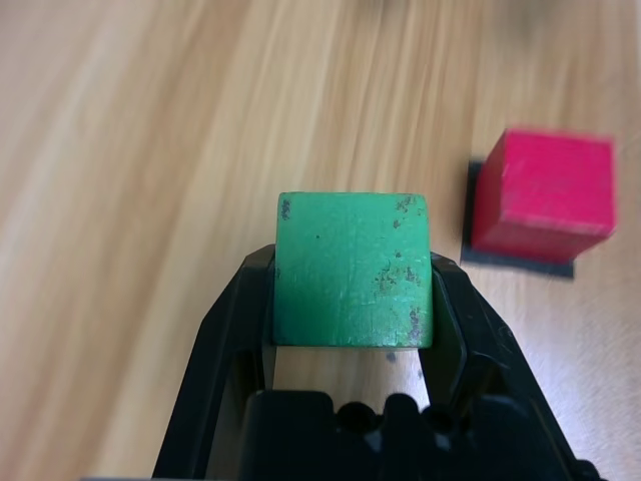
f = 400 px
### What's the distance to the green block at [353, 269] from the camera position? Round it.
0.10 m

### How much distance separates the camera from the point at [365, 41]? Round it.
0.21 m

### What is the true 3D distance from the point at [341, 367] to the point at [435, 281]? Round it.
0.08 m

